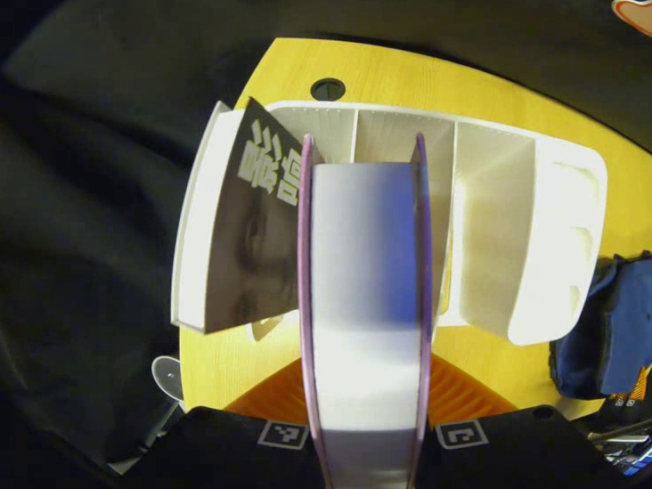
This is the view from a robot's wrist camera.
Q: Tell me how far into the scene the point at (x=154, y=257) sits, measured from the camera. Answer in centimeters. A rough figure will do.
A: 66
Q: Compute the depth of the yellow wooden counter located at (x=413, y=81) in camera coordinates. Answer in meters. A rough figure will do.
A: 0.39
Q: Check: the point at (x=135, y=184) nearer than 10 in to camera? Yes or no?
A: no
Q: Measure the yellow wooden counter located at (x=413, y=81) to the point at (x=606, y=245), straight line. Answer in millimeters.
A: 521
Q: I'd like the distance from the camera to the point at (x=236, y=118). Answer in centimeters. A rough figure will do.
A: 17
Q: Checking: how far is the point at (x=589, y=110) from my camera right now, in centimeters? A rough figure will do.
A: 32
